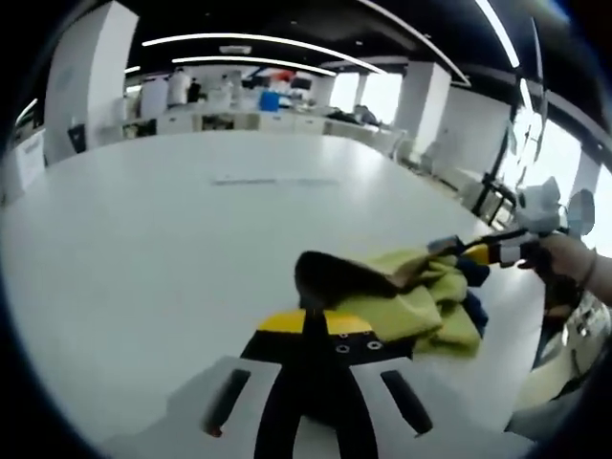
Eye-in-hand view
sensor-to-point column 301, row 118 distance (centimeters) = 211
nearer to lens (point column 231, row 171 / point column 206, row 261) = point column 206, row 261
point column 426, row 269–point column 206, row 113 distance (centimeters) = 225
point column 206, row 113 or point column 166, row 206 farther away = point column 206, row 113
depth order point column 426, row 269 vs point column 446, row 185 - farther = point column 446, row 185
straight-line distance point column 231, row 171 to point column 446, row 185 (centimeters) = 448
